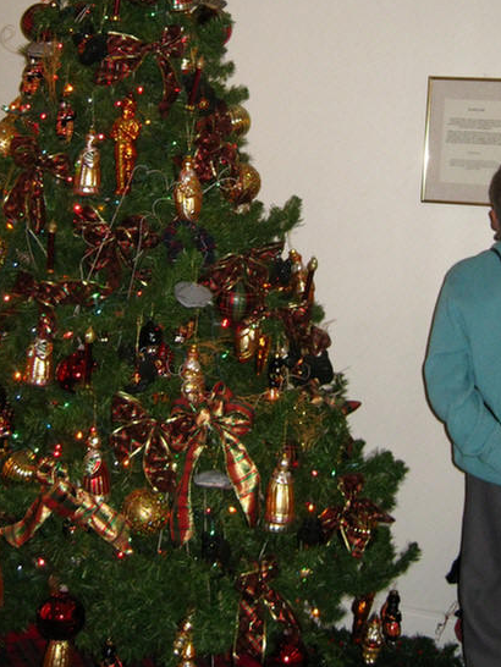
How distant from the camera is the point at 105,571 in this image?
217 cm

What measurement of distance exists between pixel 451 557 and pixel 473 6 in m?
1.81

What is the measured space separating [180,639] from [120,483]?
38 cm

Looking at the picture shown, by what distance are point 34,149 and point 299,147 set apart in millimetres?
1046

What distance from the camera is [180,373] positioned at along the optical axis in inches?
87.0

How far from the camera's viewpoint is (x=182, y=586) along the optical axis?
2168 mm

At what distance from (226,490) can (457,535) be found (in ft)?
3.74

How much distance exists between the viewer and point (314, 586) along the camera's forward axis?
7.51 feet

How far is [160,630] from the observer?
7.18ft

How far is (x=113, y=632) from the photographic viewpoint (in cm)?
215

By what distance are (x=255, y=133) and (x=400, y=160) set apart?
50 centimetres

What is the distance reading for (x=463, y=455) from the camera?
2260 millimetres

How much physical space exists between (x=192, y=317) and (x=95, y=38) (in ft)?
2.51

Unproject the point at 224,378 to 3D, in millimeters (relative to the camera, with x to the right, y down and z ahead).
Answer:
(-70, 113, 2338)

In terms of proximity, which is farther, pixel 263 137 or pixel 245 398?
pixel 263 137

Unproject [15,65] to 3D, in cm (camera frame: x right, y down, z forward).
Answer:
(-87, -99, 316)

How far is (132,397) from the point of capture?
217cm

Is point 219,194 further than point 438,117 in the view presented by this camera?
No

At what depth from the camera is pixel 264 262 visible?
7.61 ft

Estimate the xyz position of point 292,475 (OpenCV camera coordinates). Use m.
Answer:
(0.10, 0.36, 2.31)
